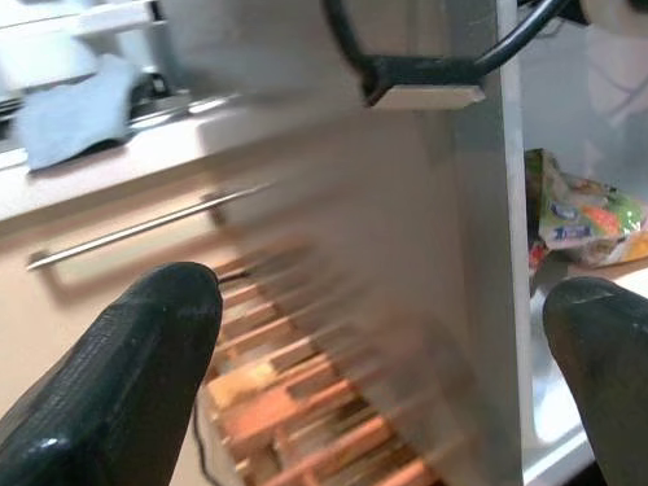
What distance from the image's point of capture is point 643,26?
194 millimetres

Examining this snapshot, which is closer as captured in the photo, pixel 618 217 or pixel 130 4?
pixel 618 217

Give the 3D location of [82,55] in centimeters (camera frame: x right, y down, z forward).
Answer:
(-34.3, -26.7, 76.0)

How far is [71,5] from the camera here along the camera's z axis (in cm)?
74.5

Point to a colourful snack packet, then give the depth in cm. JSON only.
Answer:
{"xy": [592, 219], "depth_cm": 34.5}

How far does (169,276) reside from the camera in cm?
9.0

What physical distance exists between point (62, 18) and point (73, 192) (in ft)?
1.193

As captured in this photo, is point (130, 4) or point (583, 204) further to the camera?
point (130, 4)

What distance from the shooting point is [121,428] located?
0.063 meters

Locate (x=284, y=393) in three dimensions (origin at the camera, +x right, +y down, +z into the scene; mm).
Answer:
(-30, 114, 403)

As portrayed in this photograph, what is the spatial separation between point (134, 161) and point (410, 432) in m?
0.380

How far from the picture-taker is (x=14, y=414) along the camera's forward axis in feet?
0.205

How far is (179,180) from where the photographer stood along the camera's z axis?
0.569 metres

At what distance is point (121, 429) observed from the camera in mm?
63

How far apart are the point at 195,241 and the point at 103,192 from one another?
0.111 metres

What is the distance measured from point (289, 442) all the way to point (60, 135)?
14.43 inches

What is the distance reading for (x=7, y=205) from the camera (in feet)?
1.629

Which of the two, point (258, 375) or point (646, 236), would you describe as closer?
point (646, 236)
